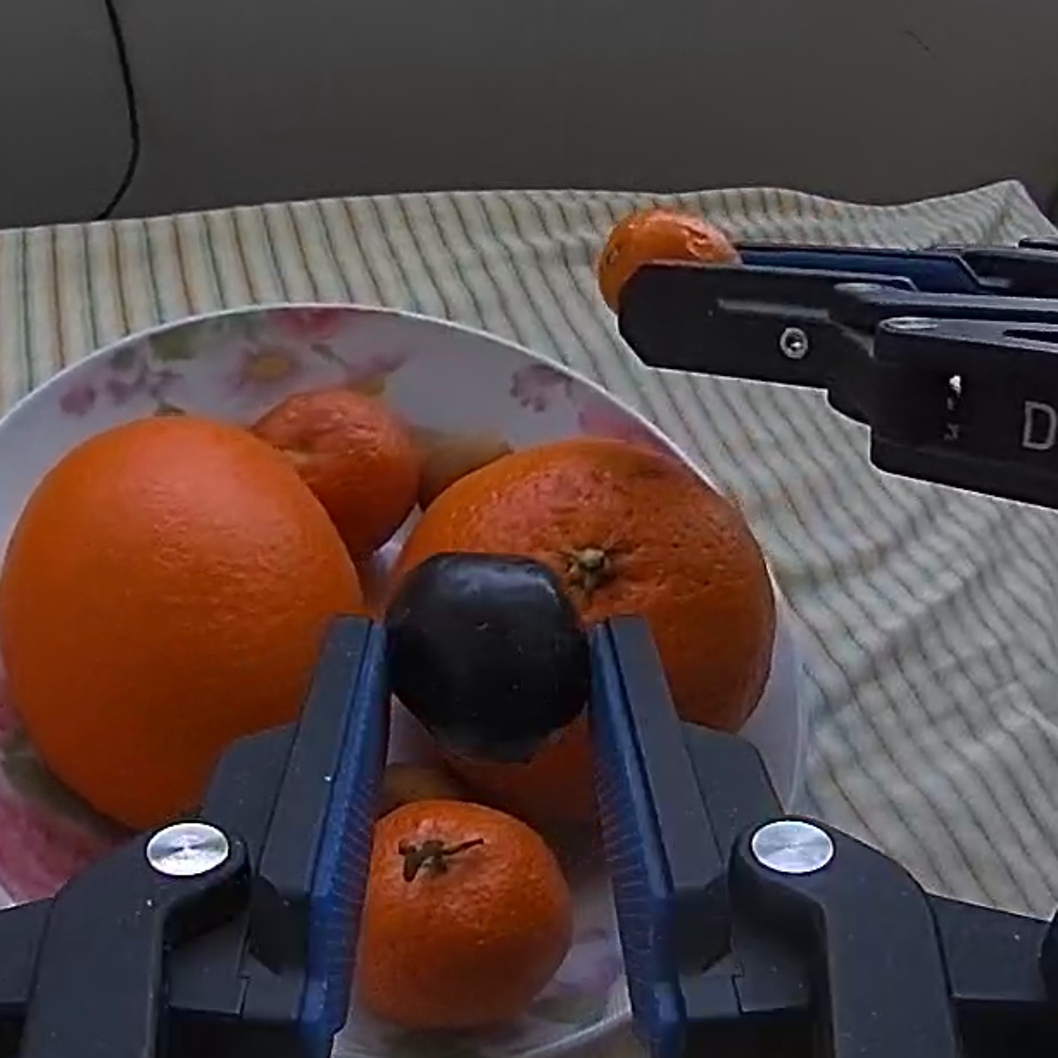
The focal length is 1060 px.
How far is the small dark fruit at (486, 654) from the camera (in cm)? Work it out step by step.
Real size: about 2.4 cm
Edge pixels: (486, 554), (486, 758)
Size in pixels = 758 - 554 = 204 px
Depth = focal length * real size / size in pixels = 1060 * 2.4 / 204 = 12.5 cm
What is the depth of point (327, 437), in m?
0.22
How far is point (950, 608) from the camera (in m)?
0.27
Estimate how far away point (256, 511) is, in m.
0.17
